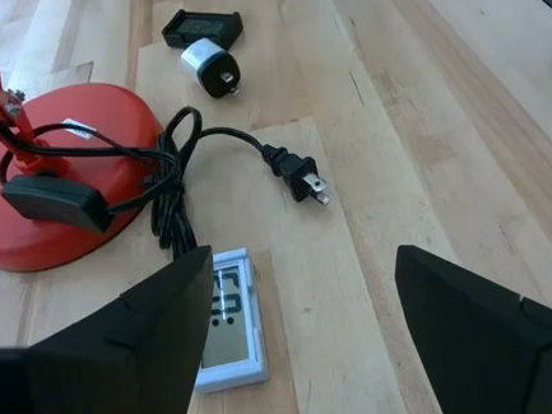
I need to line up with the white digital clock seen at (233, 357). How far sideways in m? Digits only. Use signs: + is right.

-0.026

To aim straight at the white digital clock, how far up or down in the end effector's frame should the gripper travel in m? Digits only. Use signs: + is up.

-0.076

